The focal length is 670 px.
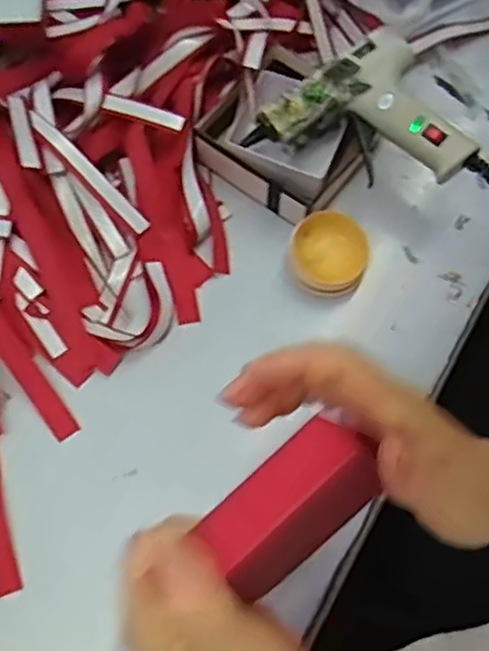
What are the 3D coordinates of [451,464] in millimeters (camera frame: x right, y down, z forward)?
(79, 53, 254)

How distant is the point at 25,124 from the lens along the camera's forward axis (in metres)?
0.442

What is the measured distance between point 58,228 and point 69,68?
0.116m

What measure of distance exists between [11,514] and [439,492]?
0.271 m

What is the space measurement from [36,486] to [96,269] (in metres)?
0.142

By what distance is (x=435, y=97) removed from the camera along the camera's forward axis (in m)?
0.523

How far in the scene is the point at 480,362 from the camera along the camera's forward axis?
2.183 feet

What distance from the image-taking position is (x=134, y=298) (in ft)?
1.499

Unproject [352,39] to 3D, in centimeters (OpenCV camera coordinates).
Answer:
(8.7, -23.1, 53.5)

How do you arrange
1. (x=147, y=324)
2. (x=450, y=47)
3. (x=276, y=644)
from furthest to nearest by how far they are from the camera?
(x=450, y=47)
(x=147, y=324)
(x=276, y=644)

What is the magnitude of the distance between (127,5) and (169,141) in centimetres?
11.5

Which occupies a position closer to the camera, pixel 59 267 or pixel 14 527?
pixel 14 527

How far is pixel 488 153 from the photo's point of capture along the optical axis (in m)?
0.506

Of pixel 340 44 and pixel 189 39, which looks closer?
pixel 189 39

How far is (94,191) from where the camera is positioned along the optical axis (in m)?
0.457

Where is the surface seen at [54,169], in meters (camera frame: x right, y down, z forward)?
(-0.127, -0.105, 0.454)

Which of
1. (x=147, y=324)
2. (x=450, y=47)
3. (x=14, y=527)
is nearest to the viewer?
(x=14, y=527)

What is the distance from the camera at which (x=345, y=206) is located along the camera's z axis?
50.5 cm

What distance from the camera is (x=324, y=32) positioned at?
52.5cm

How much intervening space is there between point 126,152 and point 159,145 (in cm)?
2.4

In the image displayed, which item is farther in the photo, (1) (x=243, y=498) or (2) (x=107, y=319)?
(2) (x=107, y=319)

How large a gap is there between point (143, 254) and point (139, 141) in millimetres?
79

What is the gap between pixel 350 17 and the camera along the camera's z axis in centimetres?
53.2
